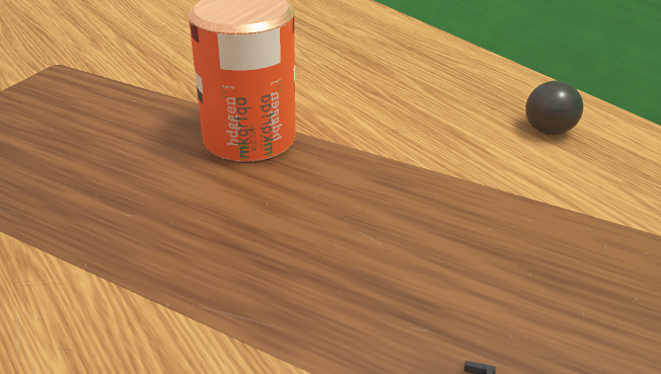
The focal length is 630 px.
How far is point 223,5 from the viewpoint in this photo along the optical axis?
0.435 metres

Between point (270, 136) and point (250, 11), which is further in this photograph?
point (270, 136)

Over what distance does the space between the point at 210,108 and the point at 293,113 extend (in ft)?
0.211

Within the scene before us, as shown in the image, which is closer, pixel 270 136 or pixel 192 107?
pixel 270 136

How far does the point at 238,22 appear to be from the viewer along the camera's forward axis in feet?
1.347

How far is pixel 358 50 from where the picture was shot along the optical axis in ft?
2.106

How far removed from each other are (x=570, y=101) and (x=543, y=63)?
0.367m

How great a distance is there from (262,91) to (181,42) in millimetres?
256

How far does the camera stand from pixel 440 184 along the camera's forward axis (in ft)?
1.498

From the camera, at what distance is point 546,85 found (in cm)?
49.7

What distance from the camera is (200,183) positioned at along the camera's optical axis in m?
0.450

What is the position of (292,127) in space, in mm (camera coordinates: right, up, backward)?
(-29, 46, -480)

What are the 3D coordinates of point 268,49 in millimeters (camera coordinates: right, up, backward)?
(-42, 93, -420)

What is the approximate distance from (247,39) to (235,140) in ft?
0.262

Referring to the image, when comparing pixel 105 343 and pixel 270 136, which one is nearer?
pixel 105 343

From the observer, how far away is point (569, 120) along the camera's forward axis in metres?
0.491

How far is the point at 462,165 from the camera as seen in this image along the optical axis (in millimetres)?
478
